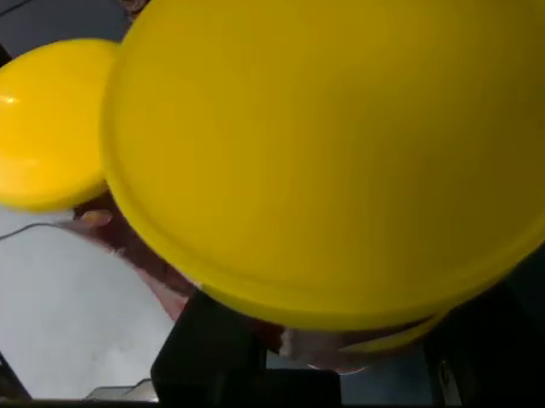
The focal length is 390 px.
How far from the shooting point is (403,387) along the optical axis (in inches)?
10.38

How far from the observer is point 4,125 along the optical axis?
122mm

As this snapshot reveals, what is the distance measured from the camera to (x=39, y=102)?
0.404 ft

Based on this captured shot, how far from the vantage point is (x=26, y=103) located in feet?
0.404
